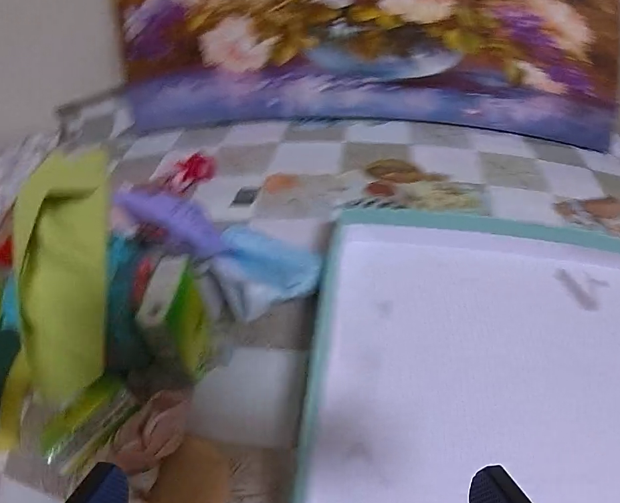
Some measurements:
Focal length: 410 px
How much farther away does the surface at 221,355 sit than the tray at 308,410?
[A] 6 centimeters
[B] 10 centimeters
A
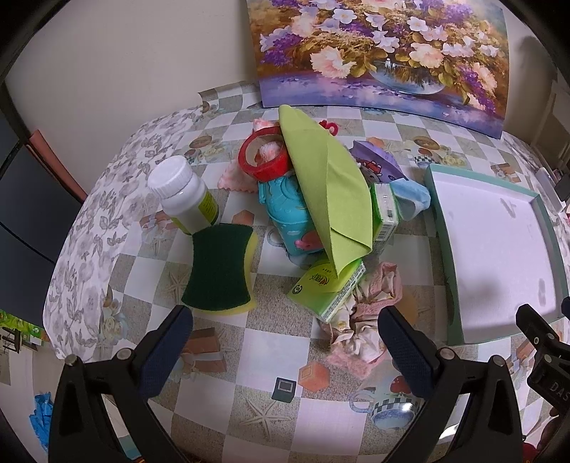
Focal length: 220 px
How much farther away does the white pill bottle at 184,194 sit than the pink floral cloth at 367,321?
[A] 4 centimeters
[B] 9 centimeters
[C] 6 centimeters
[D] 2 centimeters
A
